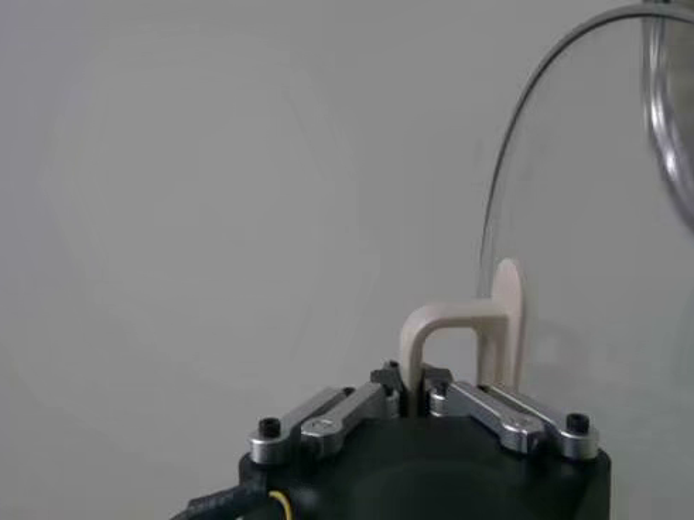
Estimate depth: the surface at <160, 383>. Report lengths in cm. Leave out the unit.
65.3
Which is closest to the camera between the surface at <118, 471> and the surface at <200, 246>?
surface at <200, 246>
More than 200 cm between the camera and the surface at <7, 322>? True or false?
False
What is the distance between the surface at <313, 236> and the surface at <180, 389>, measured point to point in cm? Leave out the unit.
28.9
